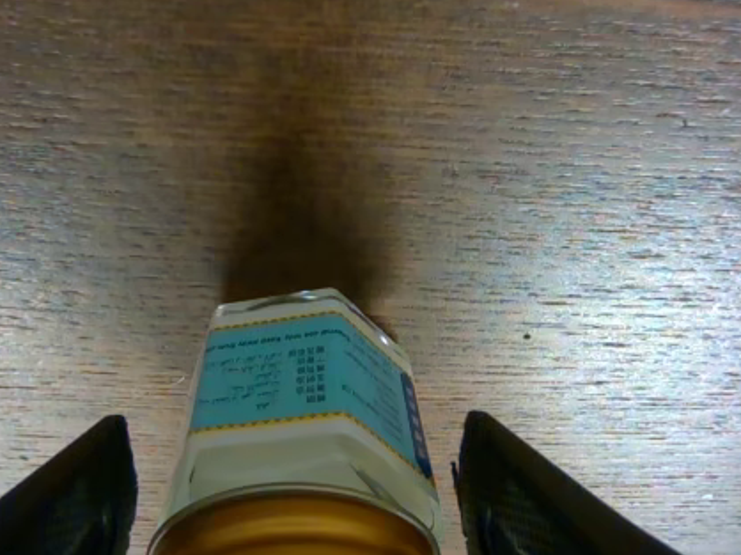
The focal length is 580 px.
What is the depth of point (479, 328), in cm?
11.3
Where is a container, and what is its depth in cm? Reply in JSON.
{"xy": [305, 458], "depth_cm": 7.5}
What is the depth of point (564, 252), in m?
0.103
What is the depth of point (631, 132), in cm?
9.1
